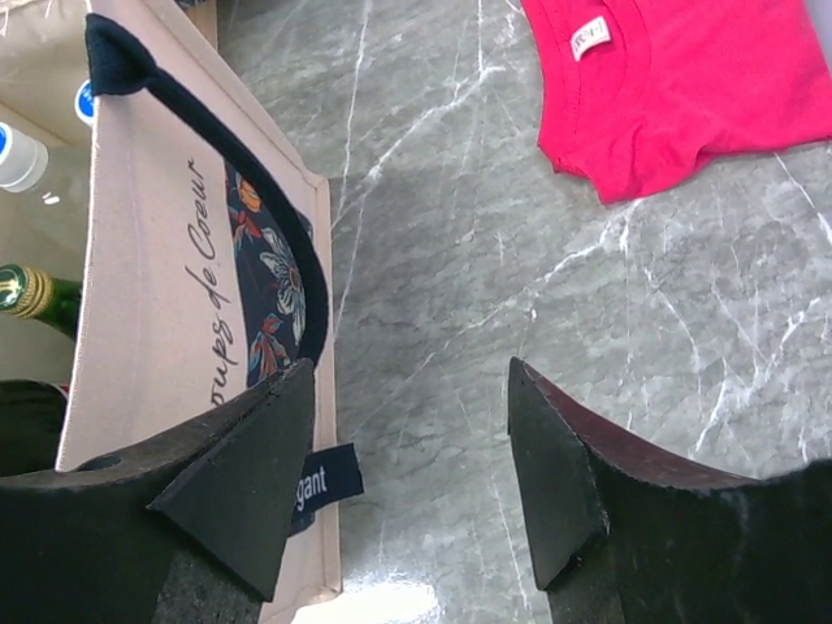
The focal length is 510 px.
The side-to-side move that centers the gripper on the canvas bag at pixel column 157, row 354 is 4 inches to the left.
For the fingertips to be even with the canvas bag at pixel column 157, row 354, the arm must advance 1 inch.
